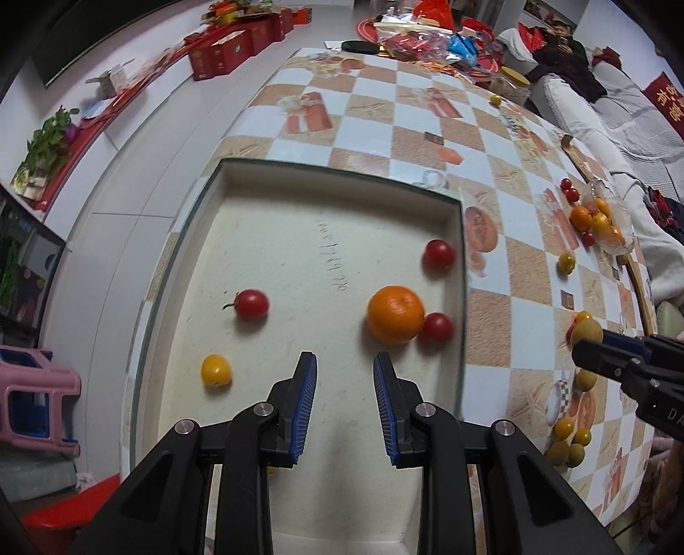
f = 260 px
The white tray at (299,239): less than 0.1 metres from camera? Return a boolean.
false
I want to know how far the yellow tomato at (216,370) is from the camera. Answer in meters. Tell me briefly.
Approximately 0.151 metres.
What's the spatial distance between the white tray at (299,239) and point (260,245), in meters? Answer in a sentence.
I get 0.032 metres.
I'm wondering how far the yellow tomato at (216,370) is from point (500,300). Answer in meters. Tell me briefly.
~0.235 metres
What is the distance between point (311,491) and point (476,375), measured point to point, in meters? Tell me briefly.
Approximately 0.154 metres.
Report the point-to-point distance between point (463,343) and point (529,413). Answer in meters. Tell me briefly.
About 0.117 metres, straight-line.
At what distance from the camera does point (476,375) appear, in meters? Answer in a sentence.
The camera is 0.186 metres from point (476,375).
